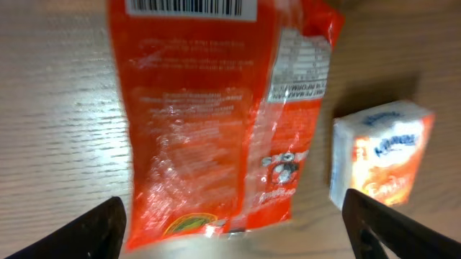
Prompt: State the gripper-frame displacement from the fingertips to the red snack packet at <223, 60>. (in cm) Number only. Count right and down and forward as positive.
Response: [-0.2, -5.5, +4.3]

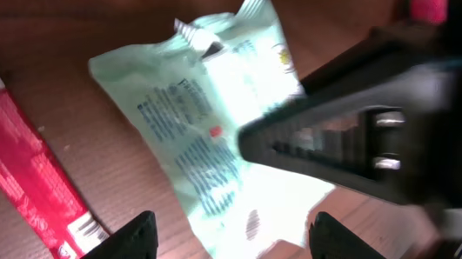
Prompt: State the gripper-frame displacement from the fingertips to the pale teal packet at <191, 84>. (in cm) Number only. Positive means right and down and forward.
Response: [-1.6, -3.7, +4.1]

